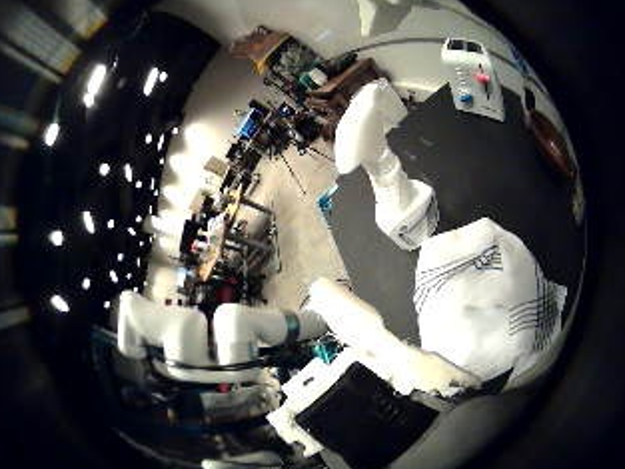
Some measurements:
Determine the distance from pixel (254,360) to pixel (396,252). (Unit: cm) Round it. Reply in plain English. Going straight from pixel (254,360) to pixel (396,252) covers 38 centimeters.
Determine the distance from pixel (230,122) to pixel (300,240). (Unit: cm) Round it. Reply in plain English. Going straight from pixel (230,122) to pixel (300,240) covers 526 centimeters.
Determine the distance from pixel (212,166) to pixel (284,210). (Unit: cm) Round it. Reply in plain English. Going straight from pixel (212,166) to pixel (284,210) covers 421 centimeters.
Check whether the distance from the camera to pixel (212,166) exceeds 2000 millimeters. Yes.
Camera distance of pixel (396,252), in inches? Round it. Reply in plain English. The distance from the camera to pixel (396,252) is 12 inches.
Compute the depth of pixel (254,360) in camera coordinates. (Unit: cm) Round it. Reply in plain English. Seen from the camera, pixel (254,360) lies at a depth of 24 centimeters.
